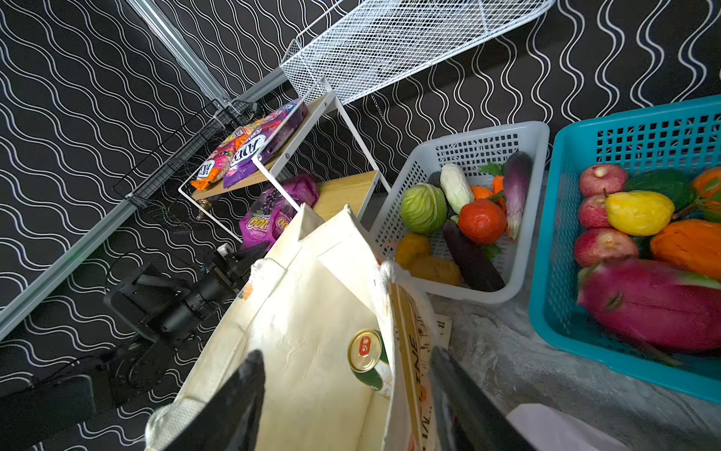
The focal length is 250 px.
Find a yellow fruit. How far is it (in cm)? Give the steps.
Location: (639, 210)
Edges: (640, 191), (640, 235)
Size in the image = 235 - 191 = 44 px
Physical size ≈ 5.1 cm
Distance = focal length * physical size / size in the image = 250 * 5.1 / 44 = 29.0 cm
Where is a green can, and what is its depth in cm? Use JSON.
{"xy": [366, 350], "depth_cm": 34.5}
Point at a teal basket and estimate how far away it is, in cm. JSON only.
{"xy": [644, 139], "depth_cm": 36.8}
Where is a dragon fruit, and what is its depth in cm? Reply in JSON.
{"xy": [644, 309], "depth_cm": 25.2}
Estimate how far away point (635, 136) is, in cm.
37.1
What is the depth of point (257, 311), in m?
0.307
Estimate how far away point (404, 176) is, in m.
0.573
